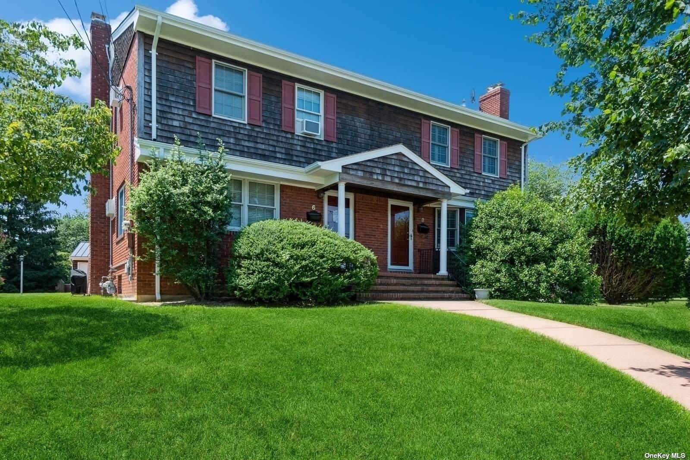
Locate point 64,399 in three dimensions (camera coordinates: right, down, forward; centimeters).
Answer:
(-228, 138, 384)

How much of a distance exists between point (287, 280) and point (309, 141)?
4.66 m

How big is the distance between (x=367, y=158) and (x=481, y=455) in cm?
866

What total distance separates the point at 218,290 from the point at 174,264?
108 centimetres

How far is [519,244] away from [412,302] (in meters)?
3.55

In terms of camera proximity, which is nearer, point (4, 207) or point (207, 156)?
point (207, 156)

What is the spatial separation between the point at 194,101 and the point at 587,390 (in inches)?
358

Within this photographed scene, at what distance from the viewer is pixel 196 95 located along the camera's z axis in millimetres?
10266

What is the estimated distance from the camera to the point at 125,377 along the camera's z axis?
4289 millimetres

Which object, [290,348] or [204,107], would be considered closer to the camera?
[290,348]

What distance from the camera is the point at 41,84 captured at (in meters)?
8.88

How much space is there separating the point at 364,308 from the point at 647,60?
5259mm

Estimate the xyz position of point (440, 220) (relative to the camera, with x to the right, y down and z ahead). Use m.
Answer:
(2.71, -0.28, 13.39)

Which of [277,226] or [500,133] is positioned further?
[500,133]

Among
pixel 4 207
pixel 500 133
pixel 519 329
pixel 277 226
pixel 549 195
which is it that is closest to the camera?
pixel 519 329

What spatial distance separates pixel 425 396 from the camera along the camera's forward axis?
164 inches

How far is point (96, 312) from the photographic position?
6930mm

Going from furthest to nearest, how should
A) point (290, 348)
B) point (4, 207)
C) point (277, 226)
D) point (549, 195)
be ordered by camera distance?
point (549, 195), point (4, 207), point (277, 226), point (290, 348)

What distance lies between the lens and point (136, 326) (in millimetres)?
6012

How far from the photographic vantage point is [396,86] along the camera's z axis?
12906mm

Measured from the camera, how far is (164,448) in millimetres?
3227

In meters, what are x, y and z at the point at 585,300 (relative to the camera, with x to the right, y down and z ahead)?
(6.02, 1.76, 11.84)

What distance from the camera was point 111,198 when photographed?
13.5 meters
